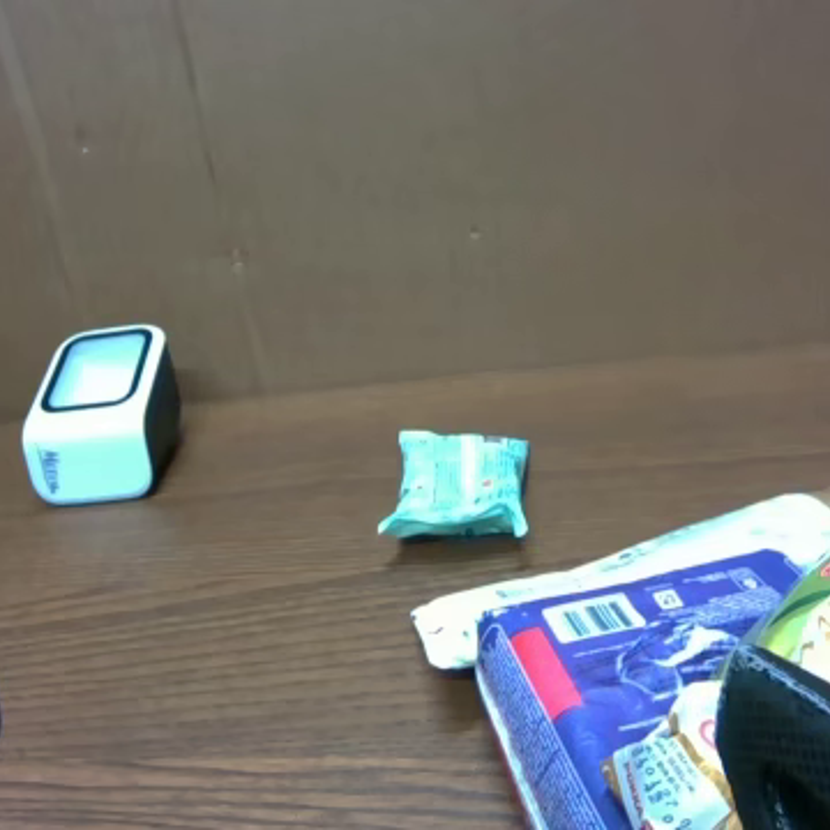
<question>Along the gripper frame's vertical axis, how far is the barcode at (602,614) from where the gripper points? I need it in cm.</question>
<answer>down by 11.0</answer>
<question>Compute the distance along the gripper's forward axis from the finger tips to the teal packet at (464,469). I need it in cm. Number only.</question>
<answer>31.6</answer>
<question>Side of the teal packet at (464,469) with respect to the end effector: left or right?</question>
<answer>right</answer>
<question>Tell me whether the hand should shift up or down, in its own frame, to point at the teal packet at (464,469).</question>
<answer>down</answer>
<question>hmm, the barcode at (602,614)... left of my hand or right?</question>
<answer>right</answer>
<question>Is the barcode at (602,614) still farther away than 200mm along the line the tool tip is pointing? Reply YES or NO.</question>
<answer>NO</answer>
